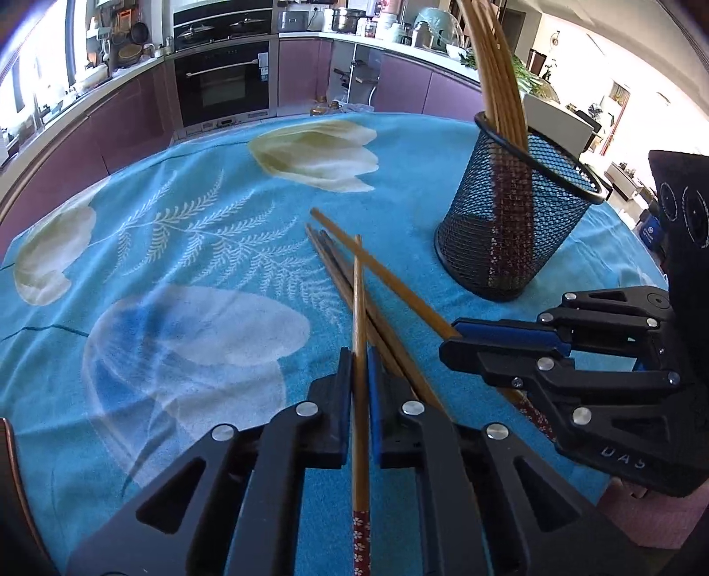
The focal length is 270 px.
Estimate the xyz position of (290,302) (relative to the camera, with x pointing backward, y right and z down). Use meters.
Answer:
(-0.147, -0.037, 0.009)

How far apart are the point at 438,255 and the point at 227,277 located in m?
0.137

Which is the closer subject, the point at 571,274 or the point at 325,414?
the point at 325,414

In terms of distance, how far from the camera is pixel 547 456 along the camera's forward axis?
0.104m

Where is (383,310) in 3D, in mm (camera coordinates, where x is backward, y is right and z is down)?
(-152, 15, 14)

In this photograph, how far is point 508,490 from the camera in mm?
43

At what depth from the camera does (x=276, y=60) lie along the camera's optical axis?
152.5 cm

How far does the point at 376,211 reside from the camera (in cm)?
20.1

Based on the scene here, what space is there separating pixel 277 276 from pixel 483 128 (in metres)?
0.140

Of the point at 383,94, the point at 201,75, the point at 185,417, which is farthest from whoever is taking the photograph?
the point at 201,75

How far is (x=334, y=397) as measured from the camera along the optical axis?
0.087 meters

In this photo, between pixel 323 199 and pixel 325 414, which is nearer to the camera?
pixel 325 414

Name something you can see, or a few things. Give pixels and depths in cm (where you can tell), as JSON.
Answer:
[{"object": "wooden chopstick", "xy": [359, 306], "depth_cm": 13.6}, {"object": "black mesh holder", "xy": [514, 222]}, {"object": "oven", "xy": [222, 84], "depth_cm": 151.3}, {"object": "blue flowered cloth", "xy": [186, 248], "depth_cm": 15.7}]

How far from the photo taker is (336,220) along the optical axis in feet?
0.622

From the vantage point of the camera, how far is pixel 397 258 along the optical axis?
176 millimetres

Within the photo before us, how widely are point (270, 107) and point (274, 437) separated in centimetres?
250.2

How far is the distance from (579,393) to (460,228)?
0.403ft

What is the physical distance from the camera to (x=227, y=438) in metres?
0.063
